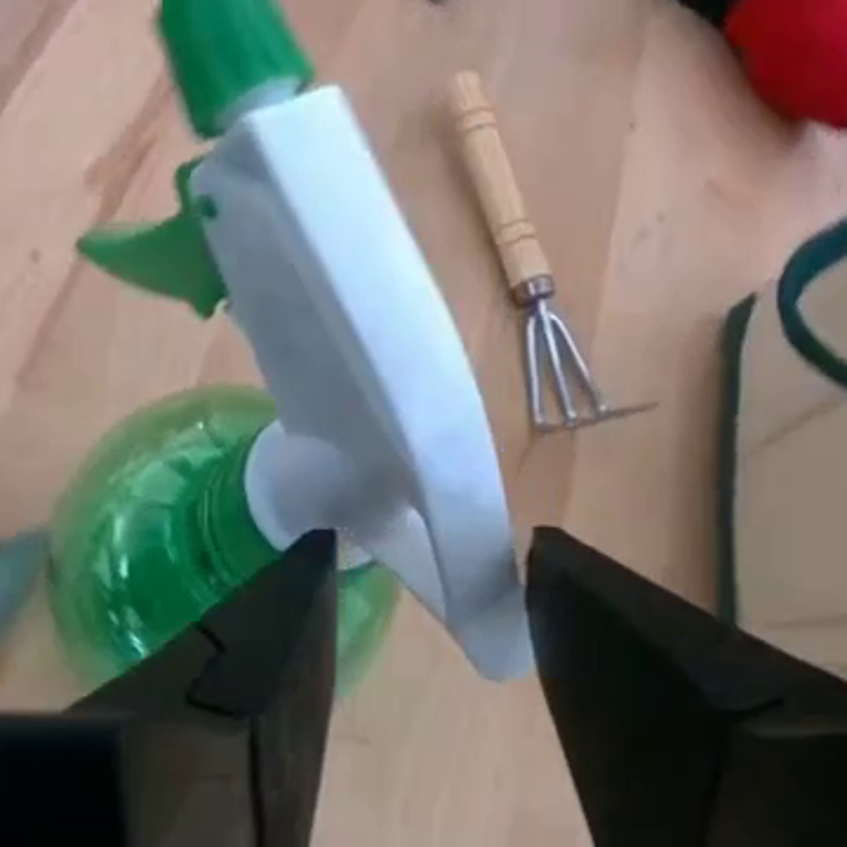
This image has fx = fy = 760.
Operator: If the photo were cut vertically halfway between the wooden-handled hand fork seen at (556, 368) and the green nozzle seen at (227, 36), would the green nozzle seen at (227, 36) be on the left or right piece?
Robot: Left.
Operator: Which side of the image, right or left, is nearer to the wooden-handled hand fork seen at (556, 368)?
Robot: Right.
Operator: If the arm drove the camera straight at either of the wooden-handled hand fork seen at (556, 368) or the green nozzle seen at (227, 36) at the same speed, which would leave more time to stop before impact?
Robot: The wooden-handled hand fork.
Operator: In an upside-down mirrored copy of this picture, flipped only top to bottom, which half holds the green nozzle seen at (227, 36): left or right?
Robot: Left.
